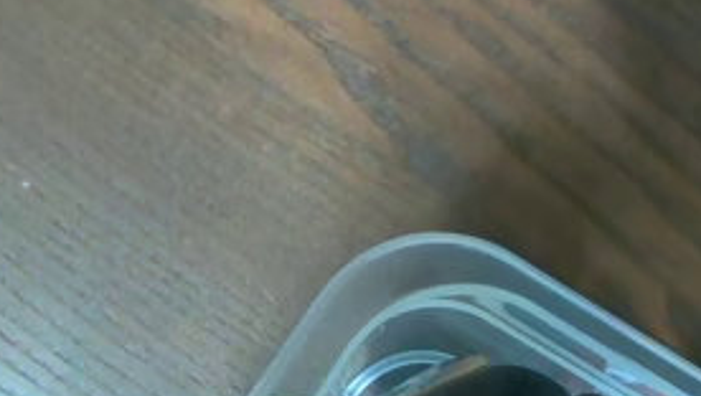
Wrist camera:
1. Has the surface at (318,105) got more than 40 centimetres of space between it and the camera?
No.
2. Checking: how far is the surface at (64,110) from my camera right now? Reply in plain English.
Close to 21.2 centimetres.
3. i need the depth for the surface at (331,354)
Reply in plain English.
20.8 centimetres, roughly.
4. What's the z-distance of the surface at (295,6) from the camera? Reply in plain English.
Around 21.6 centimetres.
5. I want to know how far the surface at (252,105) is from the camera. Reply in plain English.
I'd say 21.3 centimetres.
6. Tell me the distance from the viewpoint to the surface at (656,3). Reply in plain English.
21.9 centimetres, roughly.
7. How far does the camera sit from the surface at (326,349)? Reply in plain English.
The depth is 20.8 centimetres.
